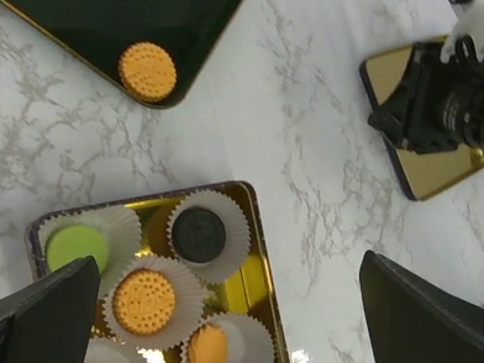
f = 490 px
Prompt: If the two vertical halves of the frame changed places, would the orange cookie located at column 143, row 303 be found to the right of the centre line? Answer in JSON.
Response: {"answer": "yes"}

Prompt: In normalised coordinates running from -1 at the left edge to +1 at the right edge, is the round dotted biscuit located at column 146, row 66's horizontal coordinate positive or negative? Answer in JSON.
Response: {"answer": "negative"}

